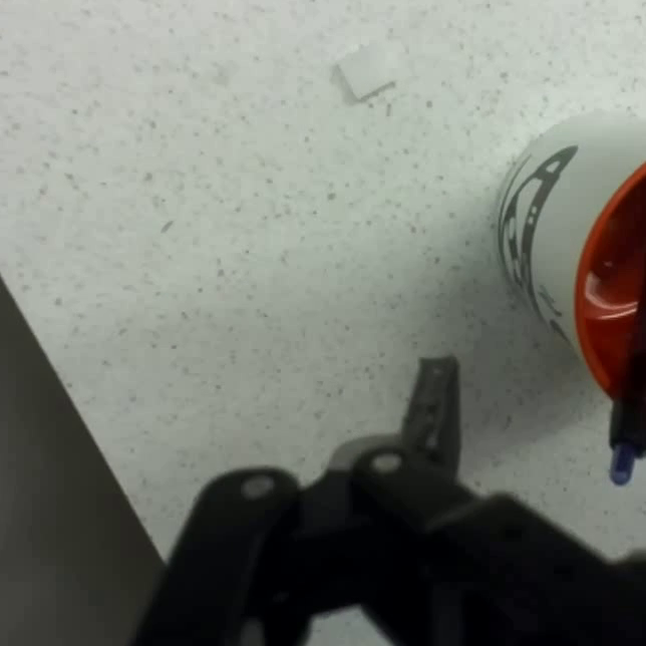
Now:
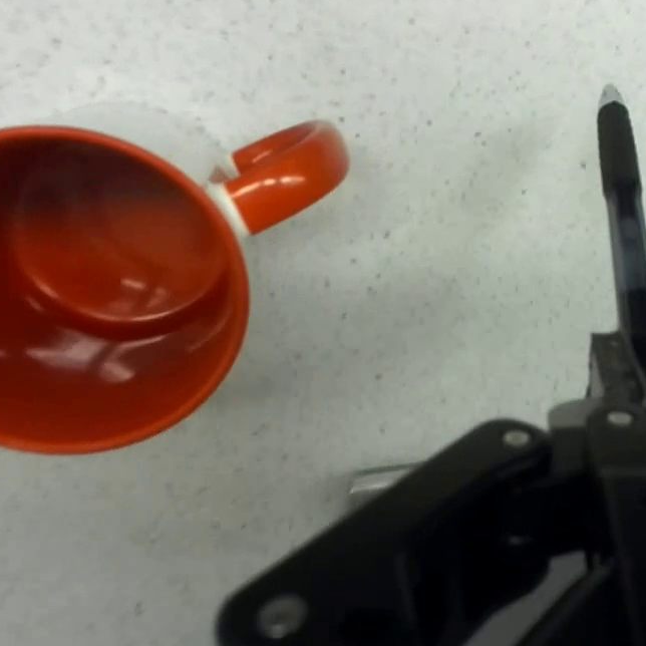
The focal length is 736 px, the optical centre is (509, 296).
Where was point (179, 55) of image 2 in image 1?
[603, 53]
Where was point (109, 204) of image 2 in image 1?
hidden
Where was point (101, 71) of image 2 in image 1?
[544, 90]
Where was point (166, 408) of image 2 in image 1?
out of view
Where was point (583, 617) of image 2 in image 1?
on the gripper
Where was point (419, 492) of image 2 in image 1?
on the gripper
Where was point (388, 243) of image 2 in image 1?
out of view
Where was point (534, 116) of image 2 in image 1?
out of view
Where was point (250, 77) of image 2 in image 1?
out of view
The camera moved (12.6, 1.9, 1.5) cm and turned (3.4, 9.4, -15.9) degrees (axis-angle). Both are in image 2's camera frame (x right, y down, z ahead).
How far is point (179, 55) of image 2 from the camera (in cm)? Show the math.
Match in image 1: (603, 53)
Lens distortion: small
With the camera's turn undone = (603, 53) rotated by (-3.4, -9.4, 15.9) degrees = (538, 121)
Disparity in x = 538 - 179 = 359 px
Pixels from centre = 538 - 509 = 29 px
Depth = (focal length · move right - pixels from centre · move ahead) / disparity = (736 · 12.6 - 29 · 1.5) / 359 = (9273.6 - 43.5) / 359 = 9230.1 / 359 = 25.7 cm
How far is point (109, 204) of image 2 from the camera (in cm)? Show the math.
Match in image 1: hidden, so can't triangulate
Depth by eye ≈ 25.4 cm
